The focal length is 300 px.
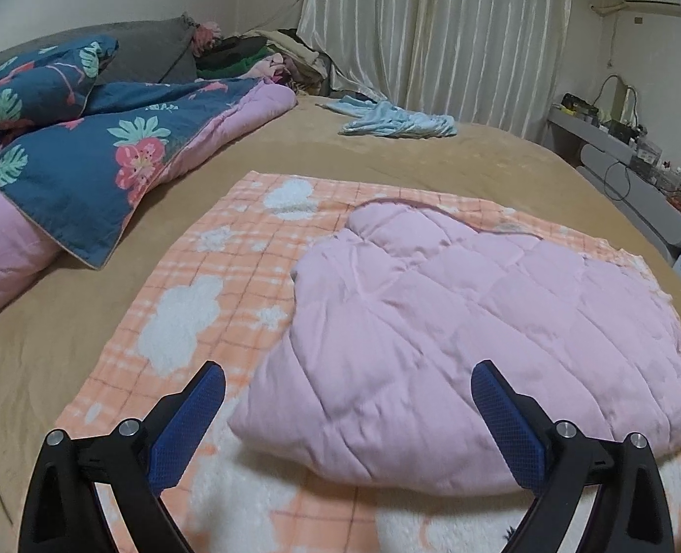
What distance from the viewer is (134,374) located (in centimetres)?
24.7

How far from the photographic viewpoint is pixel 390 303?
22.7 cm

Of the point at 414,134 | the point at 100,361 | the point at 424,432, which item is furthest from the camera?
the point at 414,134

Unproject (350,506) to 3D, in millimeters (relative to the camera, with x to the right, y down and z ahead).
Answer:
(7, 169, 176)

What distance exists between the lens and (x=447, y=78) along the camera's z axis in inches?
79.49

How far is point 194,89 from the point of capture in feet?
2.690

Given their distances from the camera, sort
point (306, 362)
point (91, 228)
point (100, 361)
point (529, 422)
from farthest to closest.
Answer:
1. point (91, 228)
2. point (100, 361)
3. point (306, 362)
4. point (529, 422)

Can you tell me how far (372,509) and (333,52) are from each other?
2728 mm

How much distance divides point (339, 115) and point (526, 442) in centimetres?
126.1

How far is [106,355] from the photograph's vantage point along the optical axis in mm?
260

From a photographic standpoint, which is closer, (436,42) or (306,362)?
(306,362)

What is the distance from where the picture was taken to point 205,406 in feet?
0.295

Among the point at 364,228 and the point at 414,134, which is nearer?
the point at 364,228

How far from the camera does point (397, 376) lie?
0.563ft

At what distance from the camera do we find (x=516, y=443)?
0.068m

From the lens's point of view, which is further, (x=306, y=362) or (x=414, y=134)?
(x=414, y=134)

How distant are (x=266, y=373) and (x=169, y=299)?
22.4 centimetres

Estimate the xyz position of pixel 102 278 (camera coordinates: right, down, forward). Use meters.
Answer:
(-0.357, 0.002, 0.352)

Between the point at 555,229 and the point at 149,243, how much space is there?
2.478ft

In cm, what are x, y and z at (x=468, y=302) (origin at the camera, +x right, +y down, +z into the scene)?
(10.2, 2.0, 22.8)

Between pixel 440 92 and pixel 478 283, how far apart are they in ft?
8.331

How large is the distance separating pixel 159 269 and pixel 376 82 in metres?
2.457

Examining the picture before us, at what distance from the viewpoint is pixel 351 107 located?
1187mm
